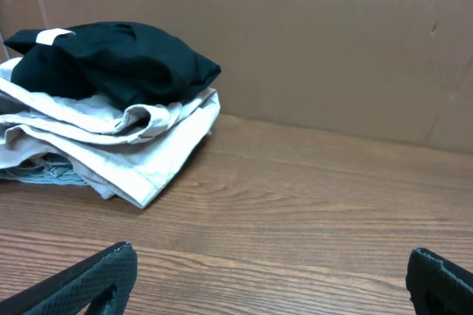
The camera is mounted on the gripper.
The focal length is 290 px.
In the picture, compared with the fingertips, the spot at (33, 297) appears lower.
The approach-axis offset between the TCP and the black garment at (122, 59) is 26.1 cm.
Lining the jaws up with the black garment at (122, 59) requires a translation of 16.9 cm to the left and 3.2 cm up.
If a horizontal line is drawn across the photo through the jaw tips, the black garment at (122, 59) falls above it.
